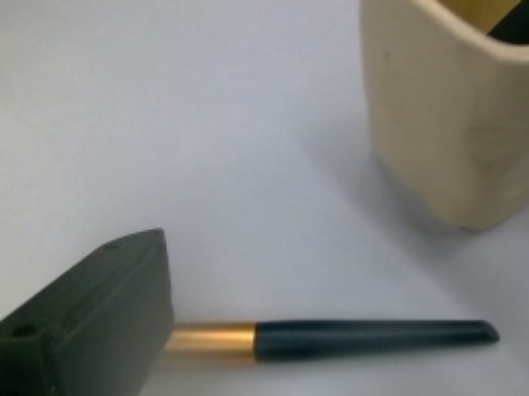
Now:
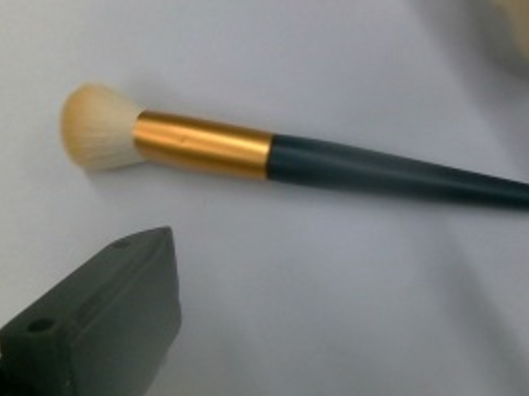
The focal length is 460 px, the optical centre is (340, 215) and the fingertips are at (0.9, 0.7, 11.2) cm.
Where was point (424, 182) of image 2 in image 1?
[389, 336]
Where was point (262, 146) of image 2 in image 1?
[248, 334]
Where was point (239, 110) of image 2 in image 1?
[225, 307]
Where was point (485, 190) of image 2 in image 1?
[442, 333]
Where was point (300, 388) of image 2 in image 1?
out of view
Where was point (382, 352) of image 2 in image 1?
out of view
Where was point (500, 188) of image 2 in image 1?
[454, 328]
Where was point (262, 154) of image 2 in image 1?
[249, 341]
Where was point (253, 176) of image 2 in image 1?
[244, 361]
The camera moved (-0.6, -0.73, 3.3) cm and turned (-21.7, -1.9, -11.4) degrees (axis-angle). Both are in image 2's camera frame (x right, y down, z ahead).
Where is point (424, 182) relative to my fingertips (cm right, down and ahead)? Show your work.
In image 1: (389, 336)
Lens distortion: small
With the camera's turn undone = (389, 336) rotated by (21.7, 1.9, 11.4) degrees = (396, 169)
Shift in x = 396 - 424 = -28 px
Pixels from centre = 396 - 340 = 56 px
Depth = (focal length × move right - pixels from centre × move ahead) / shift = (460 × (-0.6) - 56 × 3.3) / (-28) = (-276 - 184.8) / (-28) = -460.8 / (-28) = 16.5 cm
Right of the camera = (x - centre x) × depth / focal length = (424 - 340) × 16.5 / 460 = 3.0 cm
Down from the camera = (y - centre y) × depth / focal length = (182 - 215) × 16.5 / 460 = -1.2 cm
Offset = (right, down, depth) - fingertips = (3.0, -1.2, 16.5) - (0.9, 0.7, 11.2) = (2.1, -1.9, 5.3) cm
Between the fingers? no
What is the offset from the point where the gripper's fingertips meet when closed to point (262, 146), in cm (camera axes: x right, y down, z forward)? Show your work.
In image 1: (248, 334)
Lens distortion: small
With the camera's turn undone = (248, 334) rotated by (21.7, 1.9, 11.4) degrees = (261, 139)
Shift in y = 139 - 146 = -7 px, too small to triangulate
Estimated depth ≈ 15.5 cm
Right of the camera = (x - centre x) × depth / focal length = (262 - 340) × 15.5 / 460 = -2.6 cm
Down from the camera = (y - centre y) × depth / focal length = (146 - 215) × 15.5 / 460 = -2.3 cm
Offset = (right, down, depth) - fingertips = (-2.6, -2.3, 15.5) - (0.9, 0.7, 11.2) = (-3.5, -3.0, 4.3) cm
Between the fingers? no
